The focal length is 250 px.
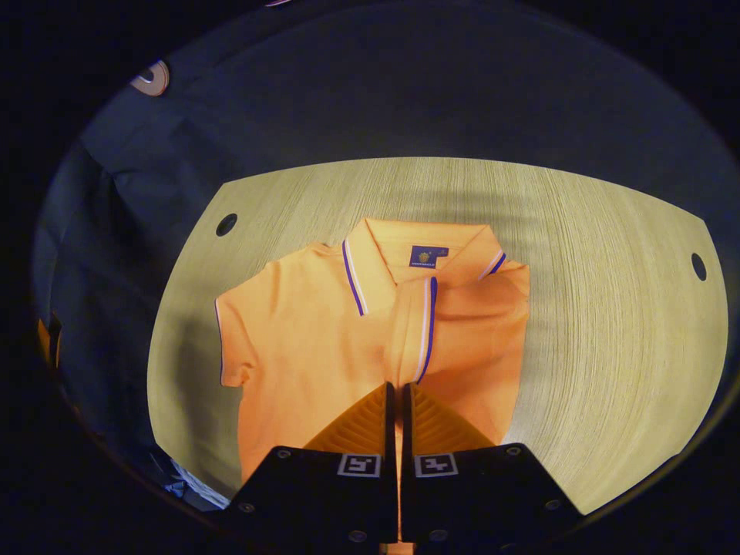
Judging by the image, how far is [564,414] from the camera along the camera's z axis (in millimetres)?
143

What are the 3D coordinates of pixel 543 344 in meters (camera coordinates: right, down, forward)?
(0.160, 0.071, 0.182)

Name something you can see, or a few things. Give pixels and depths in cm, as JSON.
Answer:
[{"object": "collar", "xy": [422, 254], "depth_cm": 25.2}, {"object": "spread sleeve", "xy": [237, 339], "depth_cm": 27.7}]

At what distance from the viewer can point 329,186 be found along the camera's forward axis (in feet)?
1.157

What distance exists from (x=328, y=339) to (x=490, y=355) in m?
0.157

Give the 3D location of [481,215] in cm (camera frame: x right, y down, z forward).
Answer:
(12.8, -8.3, 26.0)

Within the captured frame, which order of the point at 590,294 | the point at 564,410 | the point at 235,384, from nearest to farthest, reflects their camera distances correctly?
1. the point at 564,410
2. the point at 590,294
3. the point at 235,384

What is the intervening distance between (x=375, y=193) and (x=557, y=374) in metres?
0.324

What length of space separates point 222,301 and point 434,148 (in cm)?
39.3

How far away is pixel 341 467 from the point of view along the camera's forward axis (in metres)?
0.060

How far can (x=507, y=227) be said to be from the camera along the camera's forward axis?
24.3 centimetres

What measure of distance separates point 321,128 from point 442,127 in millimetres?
175

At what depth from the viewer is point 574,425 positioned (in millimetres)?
132

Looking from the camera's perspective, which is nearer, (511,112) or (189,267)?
(511,112)

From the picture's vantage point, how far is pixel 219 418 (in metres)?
0.242

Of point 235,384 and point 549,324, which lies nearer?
point 549,324

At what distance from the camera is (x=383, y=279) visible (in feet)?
0.808

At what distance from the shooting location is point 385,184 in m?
0.321
